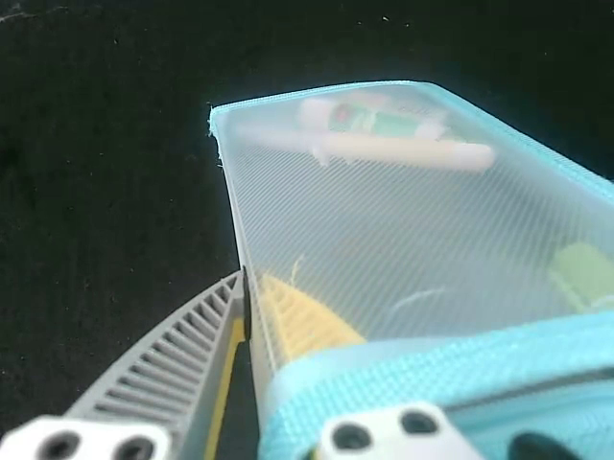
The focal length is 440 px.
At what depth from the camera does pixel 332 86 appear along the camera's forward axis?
0.786 feet

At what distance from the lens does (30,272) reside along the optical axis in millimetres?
235

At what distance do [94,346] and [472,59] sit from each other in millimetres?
260

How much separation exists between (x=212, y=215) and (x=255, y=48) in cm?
9.2

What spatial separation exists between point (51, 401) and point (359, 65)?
0.250m

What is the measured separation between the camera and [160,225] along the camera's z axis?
0.234 metres

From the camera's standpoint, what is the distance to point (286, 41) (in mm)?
235

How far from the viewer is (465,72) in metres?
0.244

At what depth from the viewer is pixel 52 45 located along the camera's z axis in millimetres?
231

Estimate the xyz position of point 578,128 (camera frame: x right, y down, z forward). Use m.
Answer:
(0.158, -0.053, 0.245)

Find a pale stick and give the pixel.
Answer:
[403, 148]

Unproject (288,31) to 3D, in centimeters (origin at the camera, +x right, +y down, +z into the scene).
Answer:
(-0.4, -10.3, 23.5)

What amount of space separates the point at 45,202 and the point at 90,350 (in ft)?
0.272

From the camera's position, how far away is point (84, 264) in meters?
0.235

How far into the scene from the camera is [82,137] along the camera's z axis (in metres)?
0.231
